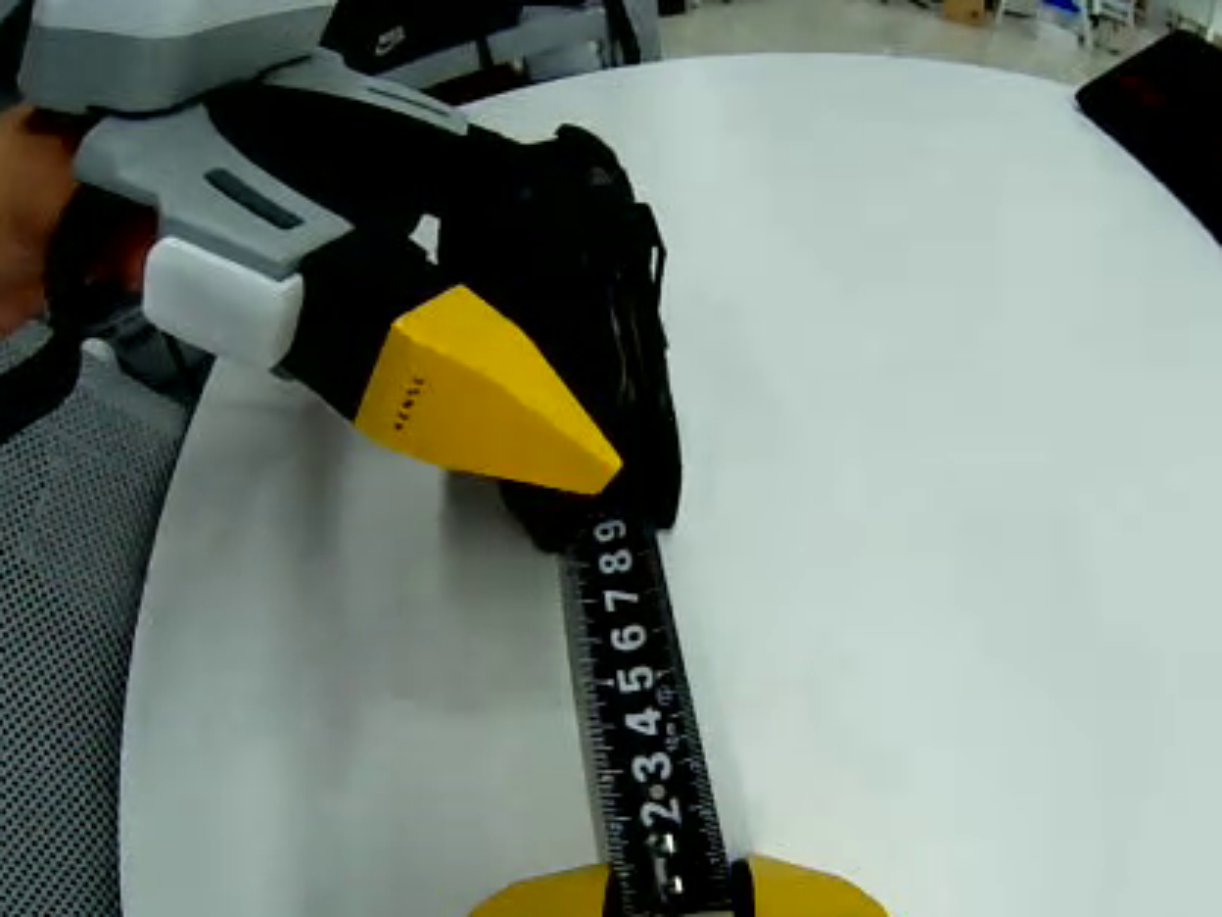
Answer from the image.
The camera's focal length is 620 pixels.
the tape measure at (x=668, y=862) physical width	2.2 cm
